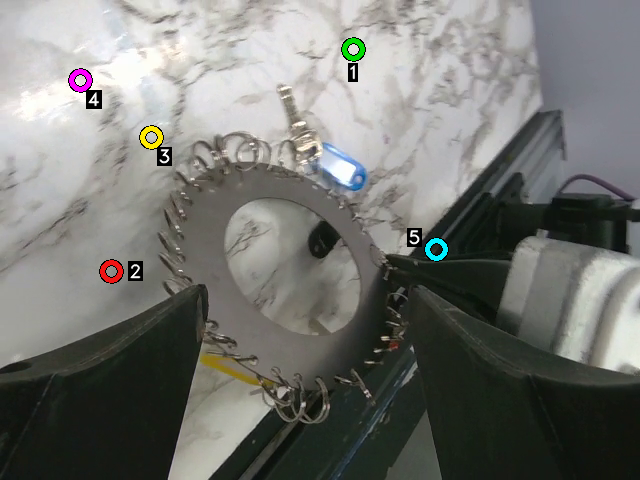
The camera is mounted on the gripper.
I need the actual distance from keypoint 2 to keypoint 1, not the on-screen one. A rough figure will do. 24 cm.
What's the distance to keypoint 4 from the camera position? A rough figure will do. 17 cm.
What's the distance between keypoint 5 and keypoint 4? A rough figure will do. 34 cm.
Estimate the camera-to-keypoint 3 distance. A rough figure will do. 20 cm.
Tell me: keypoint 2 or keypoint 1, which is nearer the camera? Keypoint 2.
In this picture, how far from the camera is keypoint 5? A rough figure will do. 41 cm.
